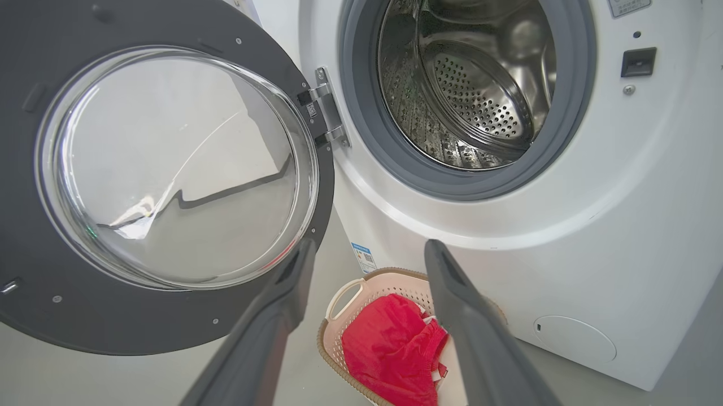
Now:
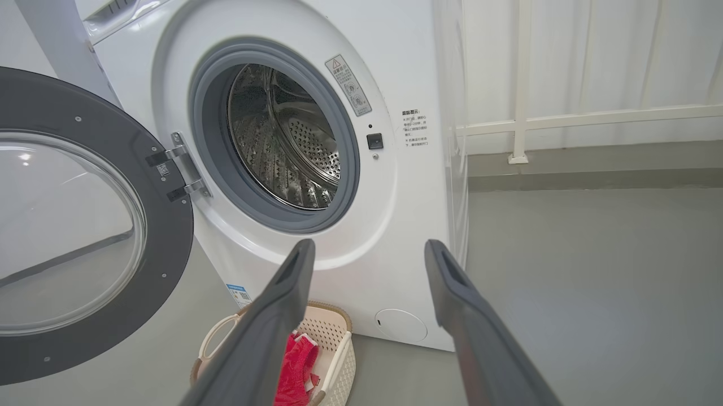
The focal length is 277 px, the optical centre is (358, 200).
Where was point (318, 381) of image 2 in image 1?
[446, 373]
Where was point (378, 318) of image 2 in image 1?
[539, 323]
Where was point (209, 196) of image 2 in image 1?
[347, 146]
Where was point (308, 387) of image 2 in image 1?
[435, 377]
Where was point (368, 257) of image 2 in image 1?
[558, 246]
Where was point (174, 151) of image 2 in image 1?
[317, 90]
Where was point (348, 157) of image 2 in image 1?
[573, 90]
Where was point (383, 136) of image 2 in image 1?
[659, 52]
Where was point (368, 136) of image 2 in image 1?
[627, 54]
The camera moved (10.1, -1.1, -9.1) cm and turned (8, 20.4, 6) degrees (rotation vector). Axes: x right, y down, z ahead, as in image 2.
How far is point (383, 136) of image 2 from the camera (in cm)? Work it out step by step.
In image 1: (659, 52)
Lens distortion: too large to triangulate
Depth by eye ≈ 36.8 cm
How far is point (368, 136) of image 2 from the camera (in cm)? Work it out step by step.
In image 1: (627, 54)
Lens distortion: too large to triangulate
Depth by eye ≈ 37.5 cm
